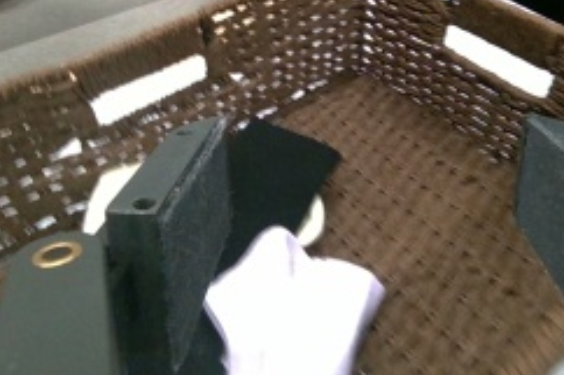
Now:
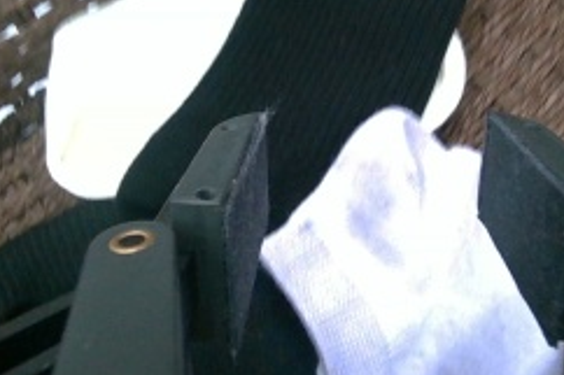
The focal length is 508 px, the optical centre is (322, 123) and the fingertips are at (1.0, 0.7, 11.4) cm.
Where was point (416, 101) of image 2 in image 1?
[292, 225]
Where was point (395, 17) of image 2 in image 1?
[288, 184]
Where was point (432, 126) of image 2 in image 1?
[302, 243]
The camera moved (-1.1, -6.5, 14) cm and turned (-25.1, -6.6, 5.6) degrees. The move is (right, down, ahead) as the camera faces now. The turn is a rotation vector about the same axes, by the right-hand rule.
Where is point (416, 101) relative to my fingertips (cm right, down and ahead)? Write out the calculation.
In image 1: (292, 225)
Lens distortion: small
With the camera's turn undone = (292, 225) rotated by (25.1, 6.6, -5.6) degrees = (351, -2)
Shift in y = -2 - 101 = -103 px
Pixels from centre = -2 - 123 = -125 px
Depth = (focal length * move down - pixels from centre * move ahead) / shift = (508 * (-6.5) - (-125) * 14) / (-103) = (-3302 - (-1750)) / (-103) = -1552 / (-103) = 15.1 cm
Right of the camera = (x - centre x) * depth / focal length = (416 - 322) * 15.1 / 508 = 2.8 cm
Down from the camera = (y - centre y) * depth / focal length = (101 - 123) * 15.1 / 508 = -0.7 cm
From the fingertips = (right, down, depth) - fingertips = (2.8, -0.7, 15.1) - (1.0, 0.7, 11.4) = (1.8, -1.4, 3.7) cm
Between the fingers? no
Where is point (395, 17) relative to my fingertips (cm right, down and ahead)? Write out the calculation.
In image 1: (288, 184)
Lens distortion: small
With the camera's turn undone = (288, 184) rotated by (25.1, 6.6, -5.6) degrees = (342, -44)
Shift in y = -44 - 17 = -61 px
Pixels from centre = -44 - 123 = -167 px
Depth = (focal length * move down - pixels from centre * move ahead) / shift = (508 * (-6.5) - (-167) * 14) / (-61) = (-3302 - (-2338)) / (-61) = -964 / (-61) = 15.8 cm
Right of the camera = (x - centre x) * depth / focal length = (395 - 322) * 15.8 / 508 = 2.3 cm
Down from the camera = (y - centre y) * depth / focal length = (17 - 123) * 15.8 / 508 = -3.3 cm
From the fingertips = (right, down, depth) - fingertips = (2.3, -3.3, 15.8) - (1.0, 0.7, 11.4) = (1.3, -4.0, 4.4) cm
Between the fingers? no
